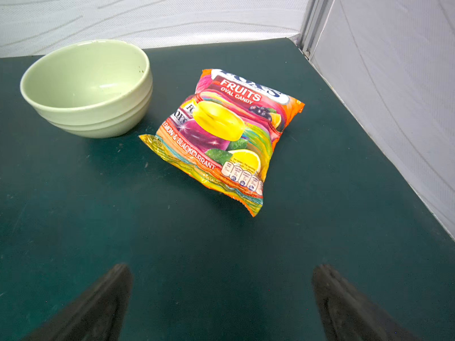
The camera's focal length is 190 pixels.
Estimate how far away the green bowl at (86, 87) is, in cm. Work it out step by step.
Real span ≈ 11.3 cm
Edges: (83, 42), (89, 137)
Span in pixels = √((89 − 83)² + (137 − 42)²) = 95 px
Depth = focal length × real span / span in pixels = 190 × 11.3 / 95 = 22.6 cm
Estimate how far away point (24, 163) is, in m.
0.209
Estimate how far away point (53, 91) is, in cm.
20.7
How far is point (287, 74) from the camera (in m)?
0.328
